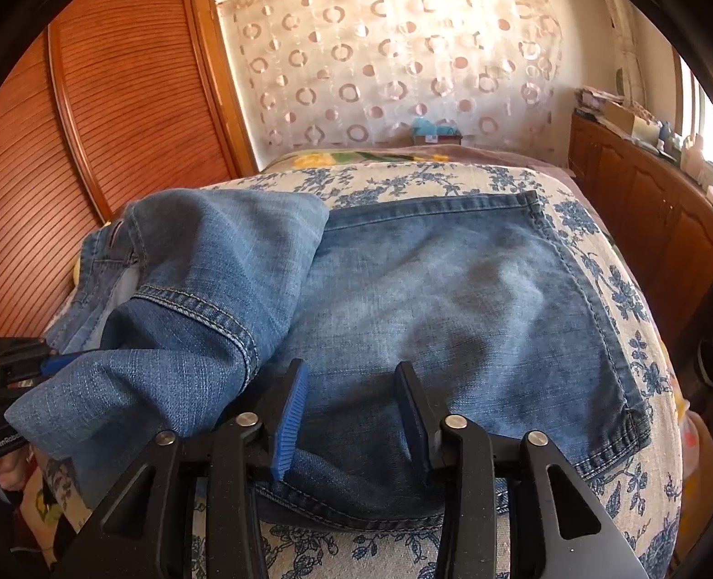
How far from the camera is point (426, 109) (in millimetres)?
1583

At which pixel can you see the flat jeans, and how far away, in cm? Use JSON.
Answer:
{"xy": [449, 303], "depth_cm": 15.0}

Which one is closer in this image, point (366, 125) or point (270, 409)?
point (270, 409)

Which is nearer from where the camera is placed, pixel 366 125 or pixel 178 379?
pixel 178 379

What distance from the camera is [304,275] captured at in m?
0.164

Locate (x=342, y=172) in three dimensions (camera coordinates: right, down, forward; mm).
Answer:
(-17, -150, 338)

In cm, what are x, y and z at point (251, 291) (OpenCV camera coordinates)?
(-5.1, 0.1, 12.9)

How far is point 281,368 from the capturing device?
0.128 metres

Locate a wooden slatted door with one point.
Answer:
(107, 130)

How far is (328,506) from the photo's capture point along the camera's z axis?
76mm

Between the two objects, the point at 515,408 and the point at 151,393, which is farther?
the point at 515,408

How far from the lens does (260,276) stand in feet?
0.462

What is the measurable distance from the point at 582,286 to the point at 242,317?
210 millimetres

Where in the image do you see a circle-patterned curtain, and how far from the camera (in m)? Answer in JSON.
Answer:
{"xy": [394, 70], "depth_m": 1.431}

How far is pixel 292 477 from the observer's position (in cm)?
8.2

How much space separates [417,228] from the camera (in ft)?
0.686

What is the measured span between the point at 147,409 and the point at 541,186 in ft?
1.265

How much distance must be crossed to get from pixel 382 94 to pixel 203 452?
2.056m

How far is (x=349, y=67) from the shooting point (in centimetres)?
146.0

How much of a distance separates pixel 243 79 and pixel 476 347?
2.413m
